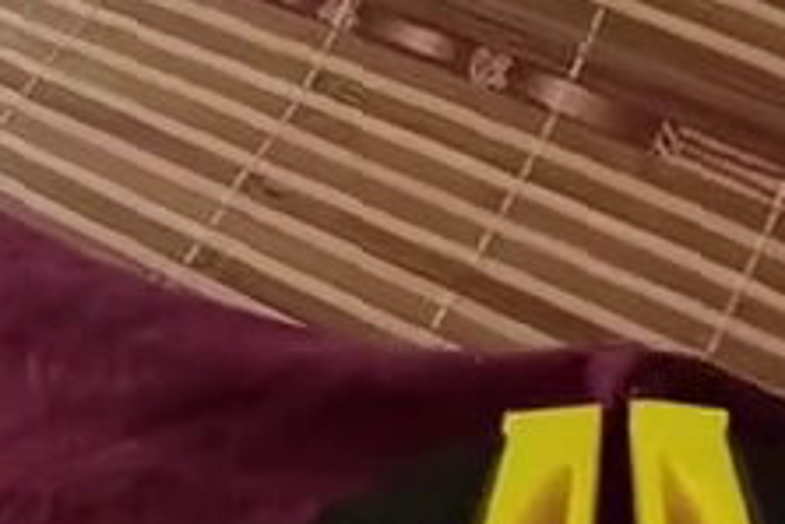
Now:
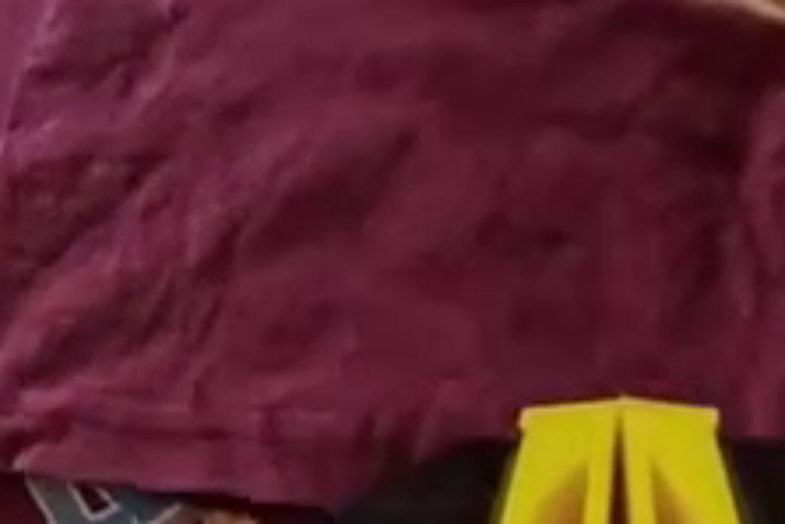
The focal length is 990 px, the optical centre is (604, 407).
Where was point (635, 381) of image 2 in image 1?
out of view
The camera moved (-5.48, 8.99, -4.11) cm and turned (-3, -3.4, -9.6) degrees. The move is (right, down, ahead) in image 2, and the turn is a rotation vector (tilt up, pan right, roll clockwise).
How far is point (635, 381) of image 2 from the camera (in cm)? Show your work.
Match in image 1: out of view, so can't triangulate
Estimated depth ≈ 25.4 cm
